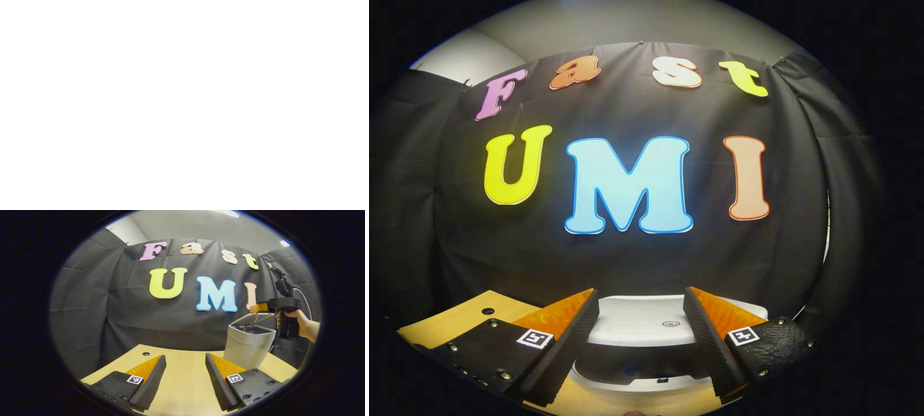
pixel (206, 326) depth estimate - 74.6 cm
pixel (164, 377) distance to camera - 36.9 cm
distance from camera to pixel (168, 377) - 37.4 cm
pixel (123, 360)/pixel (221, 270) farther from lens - Pixel (221, 270)
